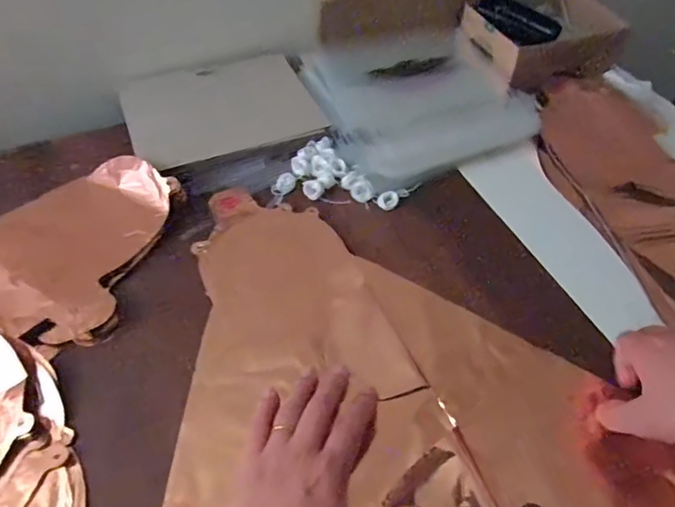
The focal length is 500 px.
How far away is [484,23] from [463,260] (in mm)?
329

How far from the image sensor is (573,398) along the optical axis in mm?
385

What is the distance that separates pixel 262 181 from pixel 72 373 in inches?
9.51

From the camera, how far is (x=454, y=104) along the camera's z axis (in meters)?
0.588

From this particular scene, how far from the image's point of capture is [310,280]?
1.465 feet

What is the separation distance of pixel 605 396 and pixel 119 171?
0.483m

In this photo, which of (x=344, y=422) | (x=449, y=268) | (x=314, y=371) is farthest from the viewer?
(x=449, y=268)

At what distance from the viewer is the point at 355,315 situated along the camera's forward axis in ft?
1.390

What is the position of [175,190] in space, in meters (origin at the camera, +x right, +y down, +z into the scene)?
(-0.150, -0.059, 0.481)

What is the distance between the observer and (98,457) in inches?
14.03

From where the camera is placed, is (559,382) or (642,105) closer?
(559,382)

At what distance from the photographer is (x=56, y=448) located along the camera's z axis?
1.176ft

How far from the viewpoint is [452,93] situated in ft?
1.942

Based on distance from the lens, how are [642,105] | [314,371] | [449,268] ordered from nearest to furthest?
1. [314,371]
2. [449,268]
3. [642,105]

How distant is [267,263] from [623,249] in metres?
0.346

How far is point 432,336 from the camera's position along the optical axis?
0.406m

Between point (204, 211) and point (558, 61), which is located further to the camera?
point (558, 61)

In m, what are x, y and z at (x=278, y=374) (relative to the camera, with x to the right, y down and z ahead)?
(-0.045, 0.094, 0.390)

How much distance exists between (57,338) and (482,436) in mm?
334

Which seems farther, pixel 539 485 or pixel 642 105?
pixel 642 105

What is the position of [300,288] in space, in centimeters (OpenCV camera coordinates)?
(-3.1, 3.1, 44.2)

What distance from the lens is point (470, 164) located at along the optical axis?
21.83 inches

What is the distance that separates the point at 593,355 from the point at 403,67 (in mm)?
393
